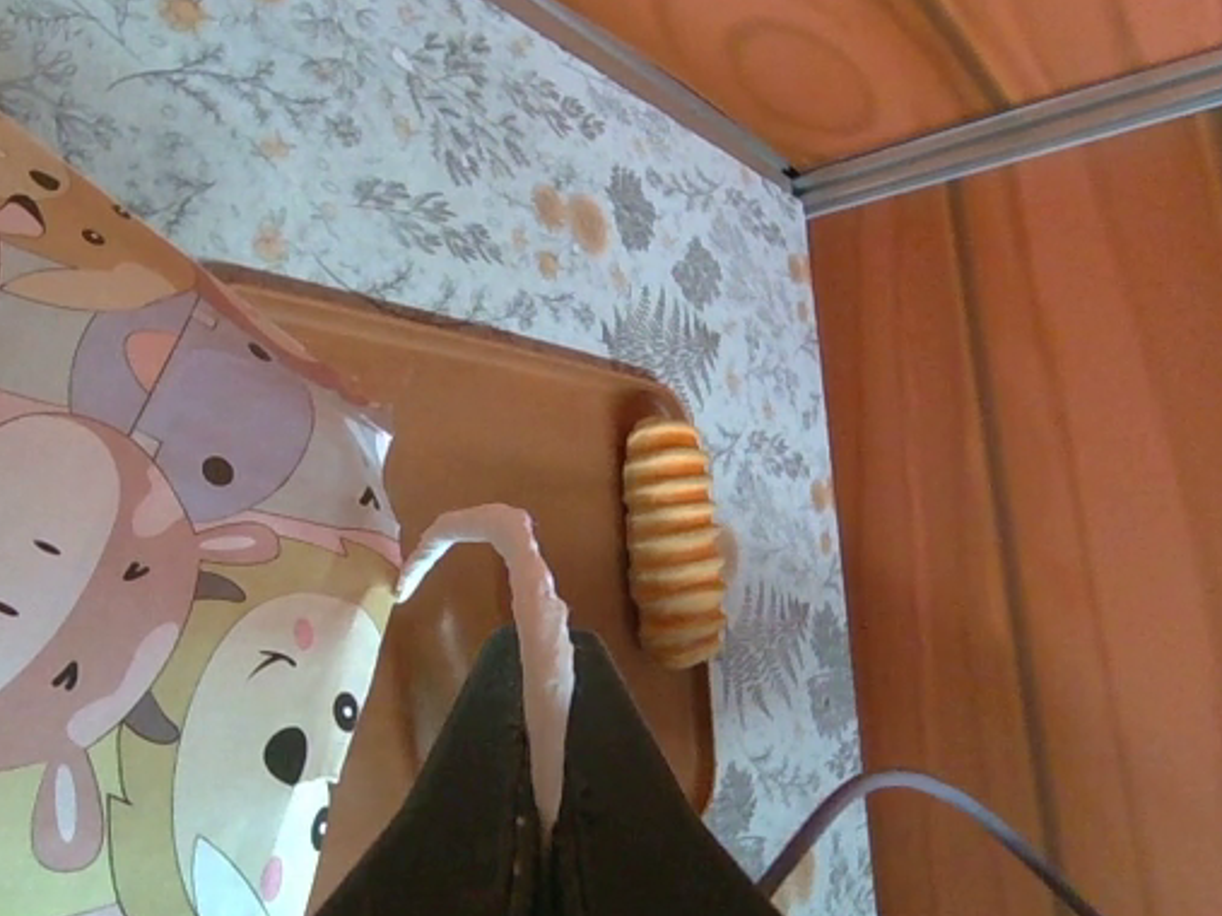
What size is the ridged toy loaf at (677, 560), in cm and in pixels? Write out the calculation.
Real size ≈ 14.9 cm
Edges: (668, 414), (684, 669)
Size in pixels = √((684 - 668)² + (669 - 414)²) = 256 px
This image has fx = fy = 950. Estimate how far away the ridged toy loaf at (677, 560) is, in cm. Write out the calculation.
Depth = focal length · real size / size in pixels = 950 · 14.9 / 256 = 55.3 cm
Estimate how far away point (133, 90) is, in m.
0.376
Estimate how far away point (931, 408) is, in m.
0.837
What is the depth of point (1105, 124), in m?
0.779
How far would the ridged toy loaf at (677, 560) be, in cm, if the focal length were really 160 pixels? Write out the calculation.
Depth = focal length · real size / size in pixels = 160 · 14.9 / 256 = 9.3 cm
